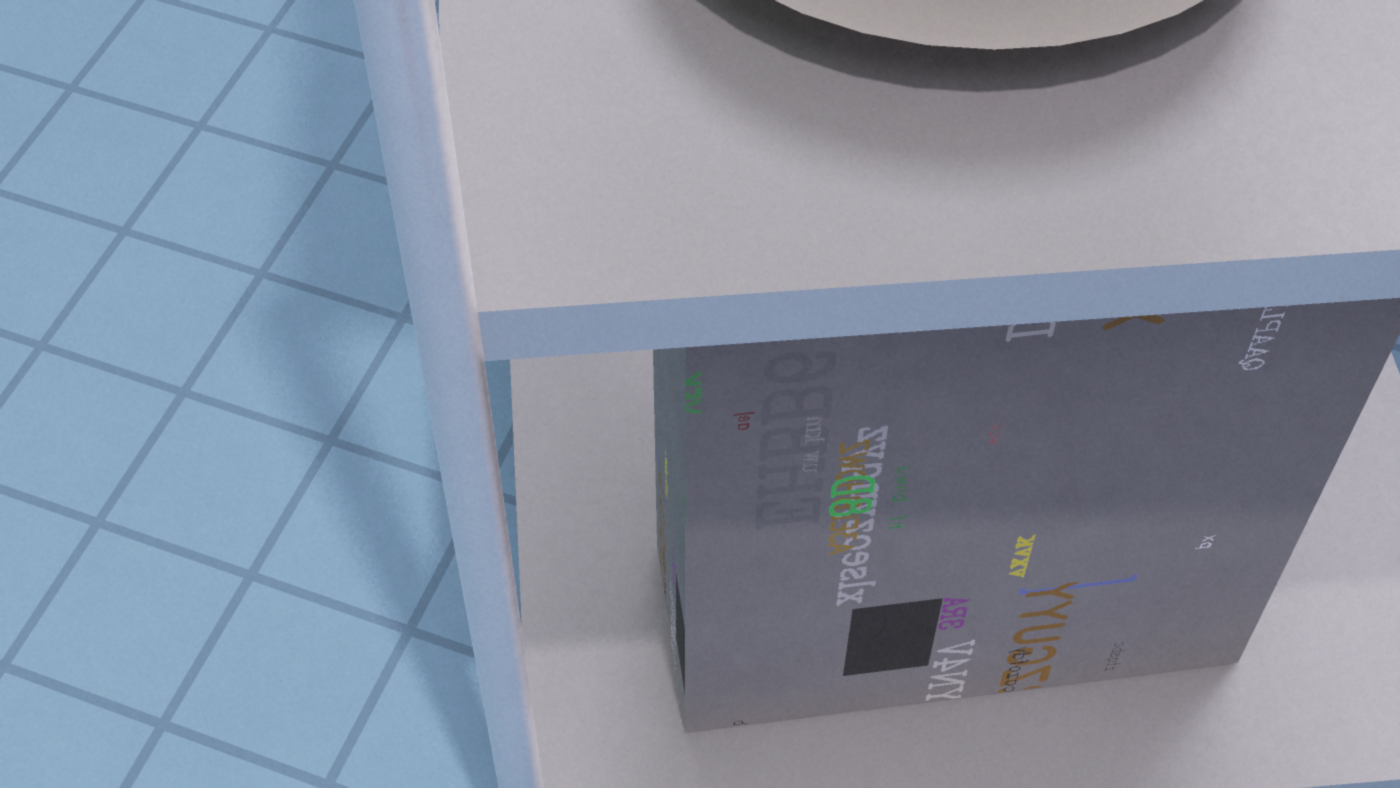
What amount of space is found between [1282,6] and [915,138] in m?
0.09

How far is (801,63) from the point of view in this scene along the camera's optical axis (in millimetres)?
387

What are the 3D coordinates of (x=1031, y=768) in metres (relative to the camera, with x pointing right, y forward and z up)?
(0.097, 0.566, -0.109)

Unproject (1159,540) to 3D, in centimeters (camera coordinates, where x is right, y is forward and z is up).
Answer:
(12.3, 51.8, -3.9)

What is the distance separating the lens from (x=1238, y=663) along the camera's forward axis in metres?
0.59

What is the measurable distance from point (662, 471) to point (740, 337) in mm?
183

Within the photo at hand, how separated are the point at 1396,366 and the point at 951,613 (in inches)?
8.46

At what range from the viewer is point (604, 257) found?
35.7 cm

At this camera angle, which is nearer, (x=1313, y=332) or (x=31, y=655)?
(x=1313, y=332)

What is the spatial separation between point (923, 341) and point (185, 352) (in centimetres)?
33.2

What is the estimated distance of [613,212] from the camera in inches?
14.32

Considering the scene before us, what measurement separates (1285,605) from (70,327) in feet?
1.37

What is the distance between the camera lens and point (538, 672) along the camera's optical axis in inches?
22.96

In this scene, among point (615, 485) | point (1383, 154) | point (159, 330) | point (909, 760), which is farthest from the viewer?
point (159, 330)

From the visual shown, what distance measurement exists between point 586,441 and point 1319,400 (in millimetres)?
247

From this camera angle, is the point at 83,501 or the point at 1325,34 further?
the point at 83,501

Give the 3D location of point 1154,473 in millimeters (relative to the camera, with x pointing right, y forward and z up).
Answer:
(115, 489, -20)

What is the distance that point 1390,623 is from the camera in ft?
1.95

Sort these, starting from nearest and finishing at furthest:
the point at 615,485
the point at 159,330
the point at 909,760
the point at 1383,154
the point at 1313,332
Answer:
1. the point at 1383,154
2. the point at 1313,332
3. the point at 909,760
4. the point at 615,485
5. the point at 159,330

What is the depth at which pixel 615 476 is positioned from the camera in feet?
2.05

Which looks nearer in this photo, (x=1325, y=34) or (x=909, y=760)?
(x=1325, y=34)

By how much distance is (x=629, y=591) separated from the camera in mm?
600

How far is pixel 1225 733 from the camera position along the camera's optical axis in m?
0.57
